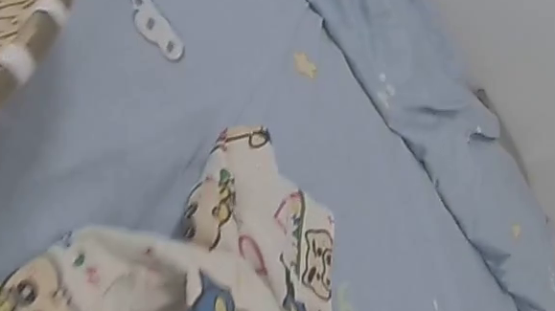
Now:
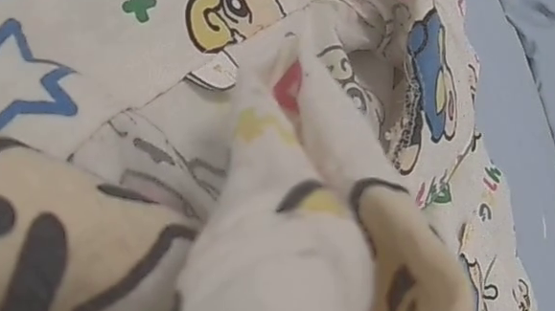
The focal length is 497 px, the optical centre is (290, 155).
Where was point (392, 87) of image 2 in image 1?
out of view
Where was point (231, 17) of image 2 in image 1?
out of view
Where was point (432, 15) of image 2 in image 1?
[205, 287]
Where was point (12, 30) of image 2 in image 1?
out of view
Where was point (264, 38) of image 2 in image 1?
out of view
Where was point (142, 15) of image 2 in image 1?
out of view
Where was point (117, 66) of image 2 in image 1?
out of view
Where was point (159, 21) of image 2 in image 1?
out of view
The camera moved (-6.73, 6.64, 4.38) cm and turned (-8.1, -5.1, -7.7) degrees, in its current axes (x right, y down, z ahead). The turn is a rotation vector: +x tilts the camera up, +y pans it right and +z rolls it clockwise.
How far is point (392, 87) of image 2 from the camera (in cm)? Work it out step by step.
Same point in image 1: out of view, so can't triangulate
Estimated depth ~ 16.7 cm
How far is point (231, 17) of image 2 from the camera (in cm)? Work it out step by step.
Same point in image 1: out of view, so can't triangulate
Estimated depth ~ 12.9 cm
